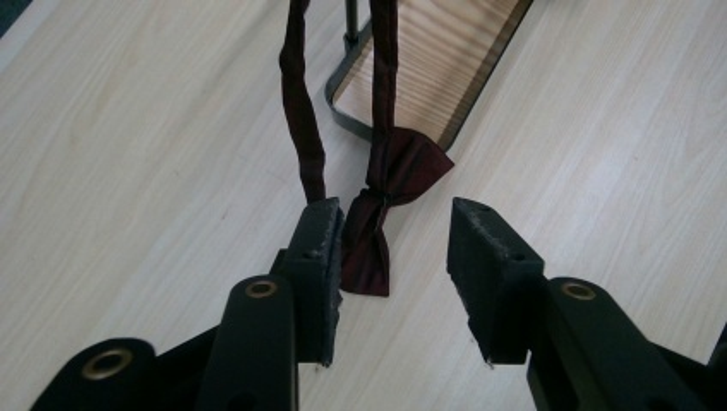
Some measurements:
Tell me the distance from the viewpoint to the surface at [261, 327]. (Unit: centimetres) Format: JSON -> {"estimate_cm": 6.0}
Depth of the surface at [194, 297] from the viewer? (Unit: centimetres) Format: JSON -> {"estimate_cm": 27.0}
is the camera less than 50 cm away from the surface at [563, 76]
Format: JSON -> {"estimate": true}
